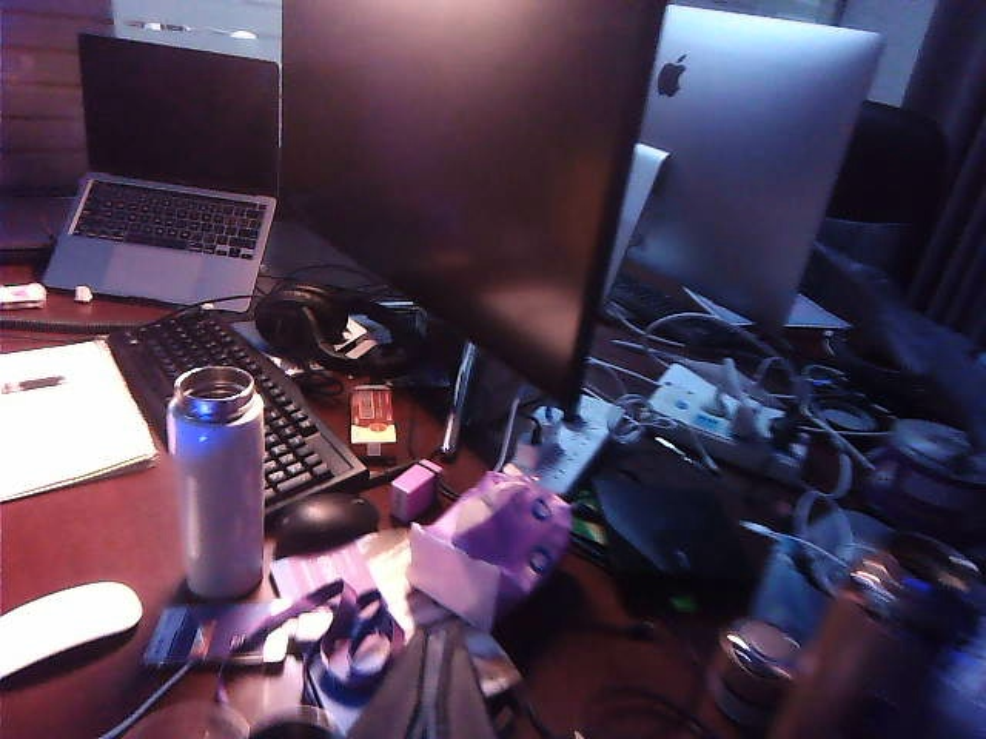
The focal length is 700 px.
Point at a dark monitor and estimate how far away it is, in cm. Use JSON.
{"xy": [459, 134], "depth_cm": 74.7}
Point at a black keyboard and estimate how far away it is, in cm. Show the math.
Pixel: (120, 211)
Edge pixels: (84, 206), (259, 231)
Size in the image = sqrt((259 - 84)^2 + (231 - 206)^2) = 177 px
Physical size ≈ 27.0 cm
Distance = focal length * physical size / size in the image = 700 * 27.0 / 177 = 106.8 cm
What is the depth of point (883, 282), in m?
0.754
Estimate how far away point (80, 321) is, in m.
0.984
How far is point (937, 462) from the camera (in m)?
0.763
